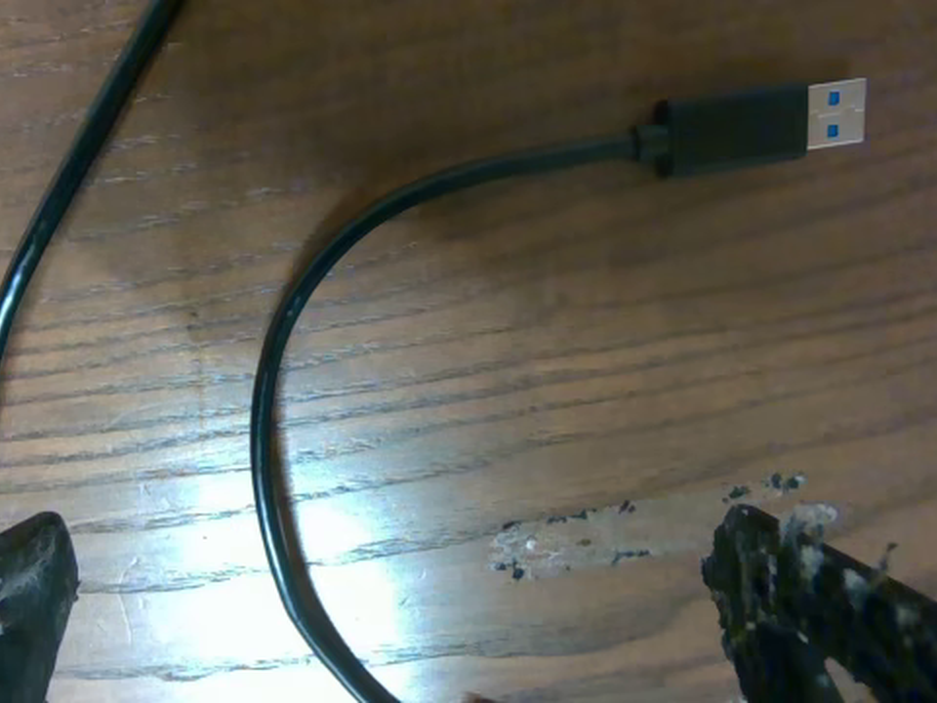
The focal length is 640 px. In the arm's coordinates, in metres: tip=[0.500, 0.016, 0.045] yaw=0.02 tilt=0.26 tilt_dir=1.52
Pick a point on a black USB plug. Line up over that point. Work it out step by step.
Black USB plug: at (752, 127)
Spot straight below the gripper: (377, 464)
Error right in the picture: about 0.073 m
Error up in the picture: about 0.073 m
Picture right, in the arm's axes = (cos(yaw), sin(yaw)) = (cos(0.02), sin(0.02)) = (1.000, 0.020)
Picture up, in the arm's axes = (-sin(yaw), cos(yaw)) = (-0.020, 1.000)
Move = error right * picture right + error up * picture up = 0.073 * (1.000, 0.020) + 0.073 * (-0.020, 1.000) = (0.072, 0.074) m
New position = tip + move = (0.500, 0.016) + (0.072, 0.074) = (0.572, 0.090) m
Length of the move = sqrt(0.072^2 + 0.074^2) = 0.103 m
Already lined up (within 0.02 m)? 0.103 >= 0.02, so no
